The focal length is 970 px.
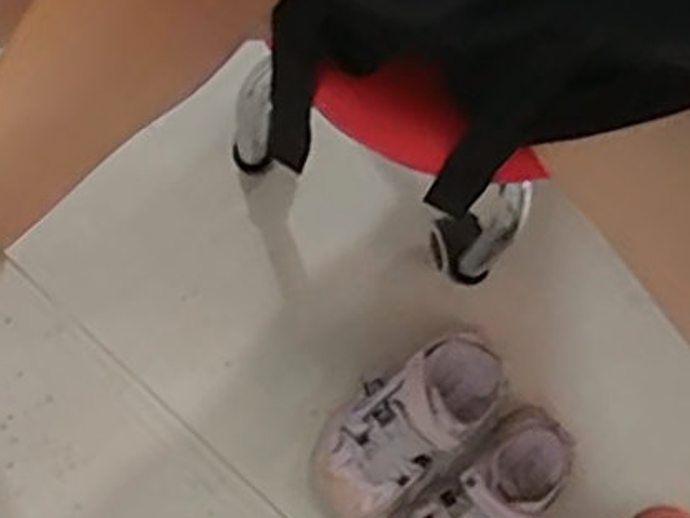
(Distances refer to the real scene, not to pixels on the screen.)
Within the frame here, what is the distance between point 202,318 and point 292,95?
331 mm

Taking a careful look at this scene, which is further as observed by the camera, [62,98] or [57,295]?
[57,295]

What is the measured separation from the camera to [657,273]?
0.503m

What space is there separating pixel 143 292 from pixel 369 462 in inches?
10.36

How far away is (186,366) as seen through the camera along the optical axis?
87.9 centimetres

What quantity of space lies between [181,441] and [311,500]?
12.8 cm

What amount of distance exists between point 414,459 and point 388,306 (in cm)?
15.0

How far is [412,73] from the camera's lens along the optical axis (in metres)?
0.555

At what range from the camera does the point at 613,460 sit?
837 millimetres

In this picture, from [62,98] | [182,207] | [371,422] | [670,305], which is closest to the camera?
[62,98]

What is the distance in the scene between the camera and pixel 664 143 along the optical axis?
0.490 meters

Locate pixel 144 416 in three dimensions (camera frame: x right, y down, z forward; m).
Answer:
(-0.180, 0.141, 0.862)

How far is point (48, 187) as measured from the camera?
45.9cm

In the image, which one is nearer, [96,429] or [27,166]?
[27,166]

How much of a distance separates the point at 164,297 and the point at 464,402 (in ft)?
0.950

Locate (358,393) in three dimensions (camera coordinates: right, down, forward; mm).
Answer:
(12, 121, 872)

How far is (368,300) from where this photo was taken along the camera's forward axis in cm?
89.4

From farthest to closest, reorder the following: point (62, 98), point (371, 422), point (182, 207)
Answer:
point (182, 207) → point (371, 422) → point (62, 98)

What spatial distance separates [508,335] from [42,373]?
1.375 feet

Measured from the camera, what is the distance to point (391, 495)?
0.811m

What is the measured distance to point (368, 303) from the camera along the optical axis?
89.3 centimetres

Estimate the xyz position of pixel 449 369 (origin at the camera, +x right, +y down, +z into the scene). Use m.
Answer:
(0.090, 0.096, 0.842)

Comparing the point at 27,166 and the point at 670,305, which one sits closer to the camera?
the point at 27,166
